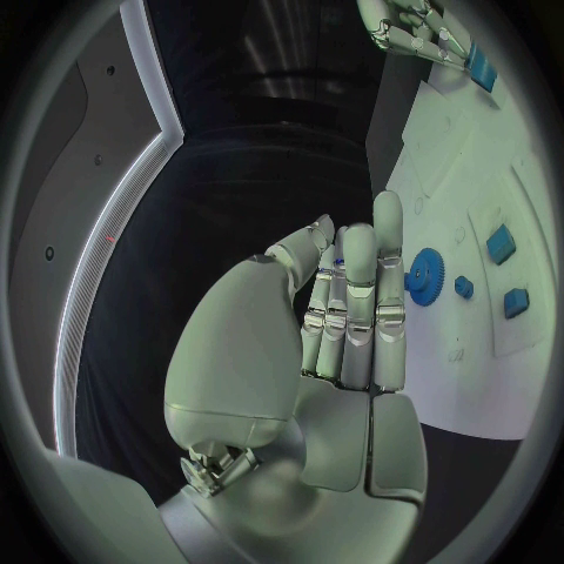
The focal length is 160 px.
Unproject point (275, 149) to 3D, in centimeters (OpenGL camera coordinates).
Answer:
(-5.4, 68.1, -90.0)

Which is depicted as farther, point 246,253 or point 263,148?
point 263,148

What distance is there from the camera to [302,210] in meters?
0.744

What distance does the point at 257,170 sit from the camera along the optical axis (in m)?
0.860

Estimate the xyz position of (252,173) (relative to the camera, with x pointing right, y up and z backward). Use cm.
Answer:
(-18.9, 51.8, -86.1)

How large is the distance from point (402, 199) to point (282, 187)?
65.8cm

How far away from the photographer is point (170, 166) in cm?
108.4

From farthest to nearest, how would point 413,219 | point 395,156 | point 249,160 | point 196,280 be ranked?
point 249,160
point 196,280
point 395,156
point 413,219

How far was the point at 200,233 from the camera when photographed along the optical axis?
784 millimetres

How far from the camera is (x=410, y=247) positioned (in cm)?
22.4

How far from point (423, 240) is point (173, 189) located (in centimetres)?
138.2

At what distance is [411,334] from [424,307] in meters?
0.042

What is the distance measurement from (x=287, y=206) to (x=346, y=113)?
711mm

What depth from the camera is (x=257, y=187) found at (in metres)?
0.819

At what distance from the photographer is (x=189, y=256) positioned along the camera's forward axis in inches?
29.53

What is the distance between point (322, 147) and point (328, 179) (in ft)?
0.816

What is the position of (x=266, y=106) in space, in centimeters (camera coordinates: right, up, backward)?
(-12.8, 101.7, -89.2)

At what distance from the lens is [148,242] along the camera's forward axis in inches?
32.91

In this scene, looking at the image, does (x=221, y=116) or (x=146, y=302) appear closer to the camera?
(x=146, y=302)

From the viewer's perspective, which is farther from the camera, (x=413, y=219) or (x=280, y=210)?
(x=280, y=210)

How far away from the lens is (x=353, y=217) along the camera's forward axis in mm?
708

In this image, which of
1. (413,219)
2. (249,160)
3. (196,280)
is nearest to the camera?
(413,219)

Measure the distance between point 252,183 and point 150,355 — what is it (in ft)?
3.003
